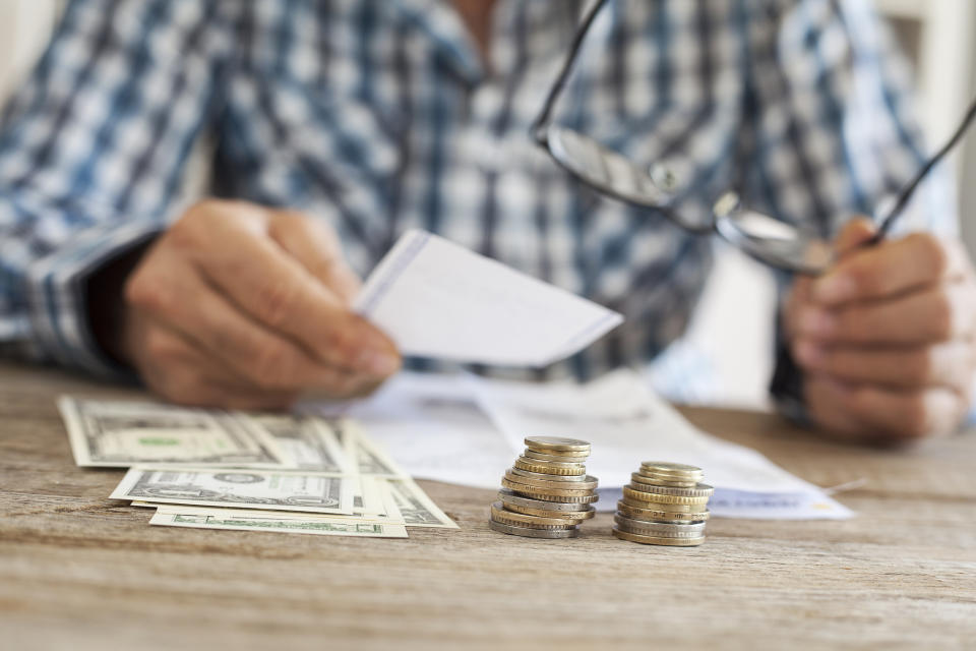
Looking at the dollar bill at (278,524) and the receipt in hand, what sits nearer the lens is the dollar bill.
